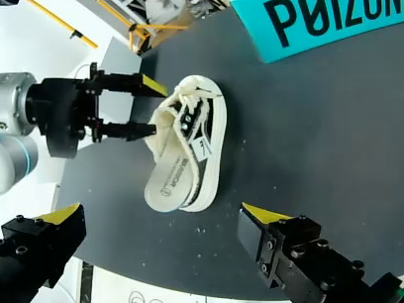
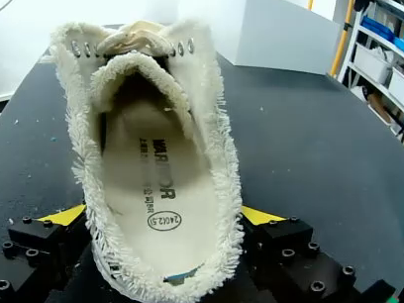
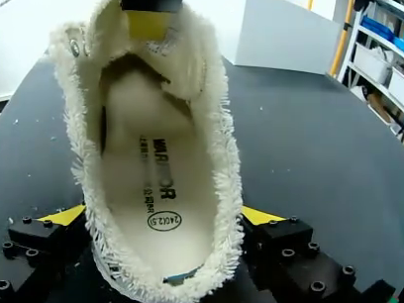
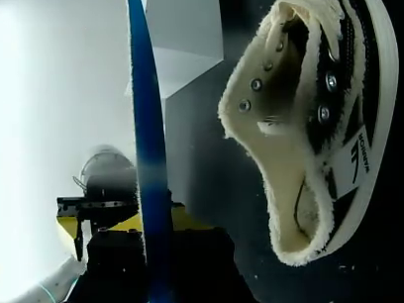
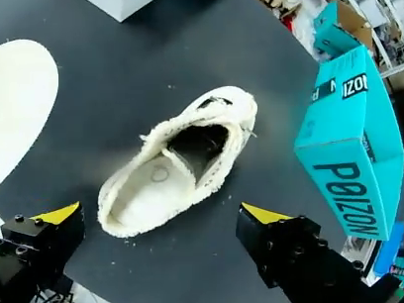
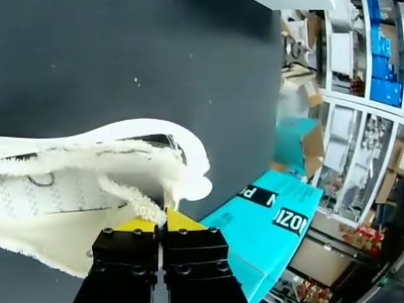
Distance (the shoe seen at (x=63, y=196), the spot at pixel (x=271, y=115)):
42 centimeters
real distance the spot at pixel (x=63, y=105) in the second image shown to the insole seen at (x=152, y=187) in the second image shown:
16 centimeters
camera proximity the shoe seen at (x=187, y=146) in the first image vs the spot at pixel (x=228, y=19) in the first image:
The shoe seen at (x=187, y=146) in the first image
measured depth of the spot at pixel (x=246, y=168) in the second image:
17 centimeters
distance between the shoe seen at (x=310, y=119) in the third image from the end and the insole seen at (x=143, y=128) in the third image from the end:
7 centimeters
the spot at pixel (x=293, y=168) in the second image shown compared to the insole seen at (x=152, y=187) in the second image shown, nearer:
The insole seen at (x=152, y=187) in the second image shown
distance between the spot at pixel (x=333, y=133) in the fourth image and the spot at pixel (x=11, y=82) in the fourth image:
183 centimeters
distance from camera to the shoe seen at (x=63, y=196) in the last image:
14 centimeters
